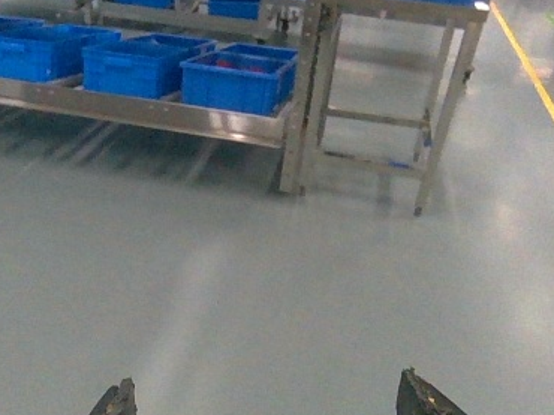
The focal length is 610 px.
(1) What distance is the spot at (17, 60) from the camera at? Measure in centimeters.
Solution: 238.0 centimeters or so.
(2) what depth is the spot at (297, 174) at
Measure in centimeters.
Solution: The camera is 250.0 centimeters from the spot at (297, 174).
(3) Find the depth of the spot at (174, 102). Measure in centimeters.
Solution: Somewhere near 228.0 centimeters.
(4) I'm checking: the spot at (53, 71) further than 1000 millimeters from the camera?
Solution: Yes
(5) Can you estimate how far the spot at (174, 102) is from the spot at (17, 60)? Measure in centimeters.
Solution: Somewhere around 68.6 centimeters.
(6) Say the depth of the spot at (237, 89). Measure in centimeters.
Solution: 224.1 centimeters or so.
